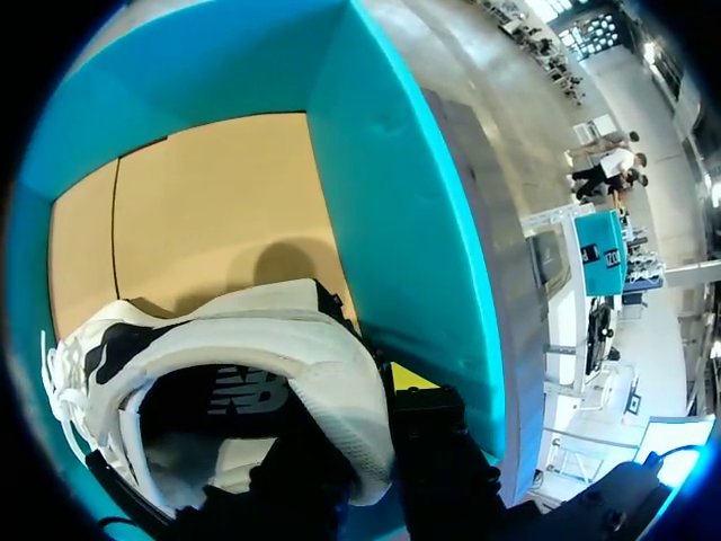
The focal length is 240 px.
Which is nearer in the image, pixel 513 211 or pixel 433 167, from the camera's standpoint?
pixel 433 167

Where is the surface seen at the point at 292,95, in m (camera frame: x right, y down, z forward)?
(-0.077, -0.167, 0.160)

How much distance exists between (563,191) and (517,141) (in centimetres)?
121.4

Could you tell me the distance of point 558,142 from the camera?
8.868 ft

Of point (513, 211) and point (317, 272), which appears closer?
point (317, 272)

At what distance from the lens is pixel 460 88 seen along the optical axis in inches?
63.20

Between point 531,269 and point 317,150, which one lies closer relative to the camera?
point 317,150

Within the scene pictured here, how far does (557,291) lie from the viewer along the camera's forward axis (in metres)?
1.82

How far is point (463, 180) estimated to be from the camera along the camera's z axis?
0.28 metres

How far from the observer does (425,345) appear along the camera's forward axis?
0.385 feet

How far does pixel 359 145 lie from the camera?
12.0 centimetres

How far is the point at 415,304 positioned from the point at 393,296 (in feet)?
0.07

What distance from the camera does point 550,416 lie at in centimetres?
162.3

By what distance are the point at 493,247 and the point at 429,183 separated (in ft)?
0.83

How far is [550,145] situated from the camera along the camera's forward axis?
2.42m

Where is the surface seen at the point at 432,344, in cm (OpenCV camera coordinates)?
(2.8, 3.3, 11.2)

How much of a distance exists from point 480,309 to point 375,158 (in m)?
0.09

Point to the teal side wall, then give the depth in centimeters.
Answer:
[382,203], 11.7 centimeters

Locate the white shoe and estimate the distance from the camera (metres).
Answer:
(225,348), 0.072 metres
